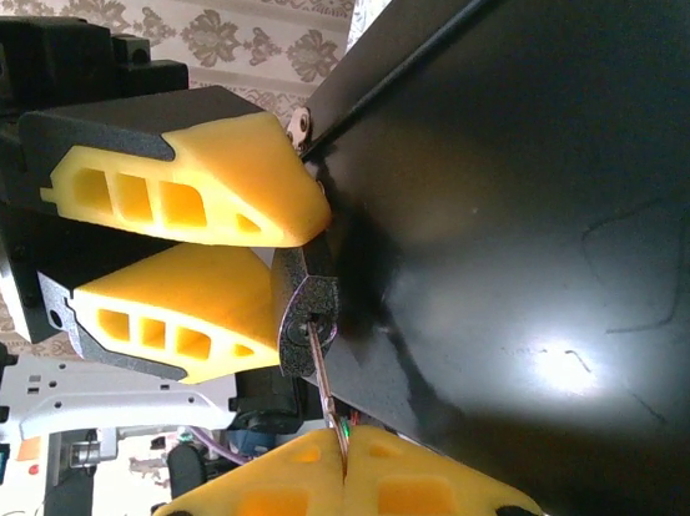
(1) Give me the range from the camera to the spot at (318, 304). I need it in millimetres.
Solution: 110 mm
(2) Tell me how far into the scene the spot at (199, 151) sits, measured from the camera. I need it in millimetres.
Solution: 103 mm
(3) Estimate how far from the lens the spot at (8, 216) is. I need it in millimetres.
Solution: 130 mm
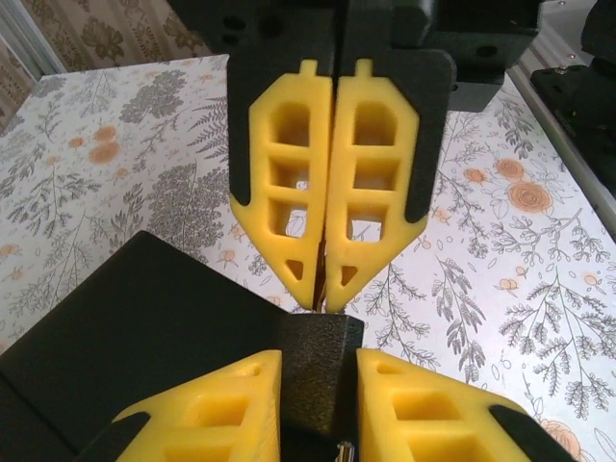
(4) Give me the range from the camera to the spot at (588, 190). I need it in millimetres.
Solution: 368 mm
(5) Tell me how far into the scene the spot at (333, 105) sits, measured from the camera. I need it in millimetres.
Solution: 93 mm
(6) Estimate how far from the lens the spot at (496, 172) is. I need it in millimetres.
Solution: 392 mm
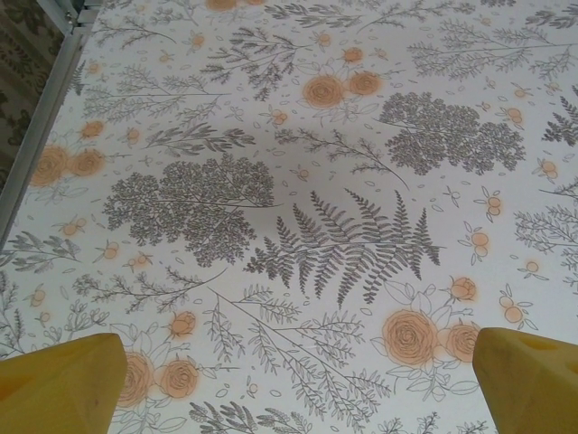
(7) Give me the range from the camera to the spot at (305, 277). I need it in millimetres.
Solution: 285 mm
(8) Tell me how far into the scene the spot at (84, 172) sits, measured from the camera. I need it in millimetres.
Solution: 337 mm
(9) Estimate how far from the lens the spot at (440, 186) is. I need it in millimetres.
Solution: 304 mm
